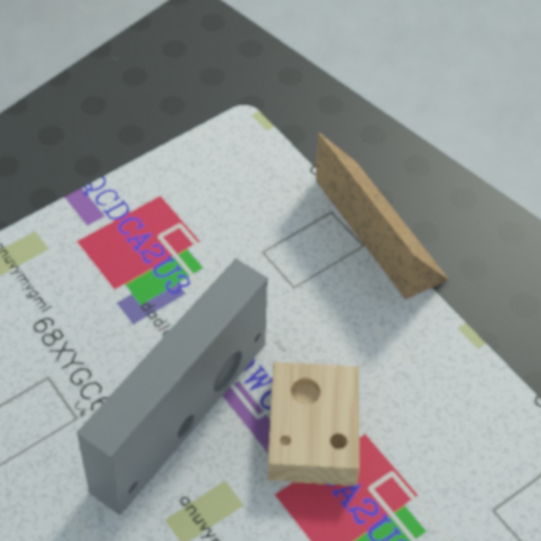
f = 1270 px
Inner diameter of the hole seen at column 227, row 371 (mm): 26
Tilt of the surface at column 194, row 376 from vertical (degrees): 0
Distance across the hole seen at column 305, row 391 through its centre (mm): 16
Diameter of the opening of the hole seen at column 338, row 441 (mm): 10
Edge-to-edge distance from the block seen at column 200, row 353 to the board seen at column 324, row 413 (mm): 16
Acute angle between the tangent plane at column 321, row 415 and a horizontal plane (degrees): 0
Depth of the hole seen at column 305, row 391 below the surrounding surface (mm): 7
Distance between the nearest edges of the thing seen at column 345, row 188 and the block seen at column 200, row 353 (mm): 87
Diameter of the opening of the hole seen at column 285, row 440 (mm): 6
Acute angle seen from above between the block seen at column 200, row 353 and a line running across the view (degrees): 54
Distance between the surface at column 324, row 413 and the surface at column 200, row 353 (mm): 82
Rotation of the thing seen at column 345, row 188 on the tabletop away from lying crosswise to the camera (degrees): 60
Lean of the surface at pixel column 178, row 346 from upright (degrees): 90
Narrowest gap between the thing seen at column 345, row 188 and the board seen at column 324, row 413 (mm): 64
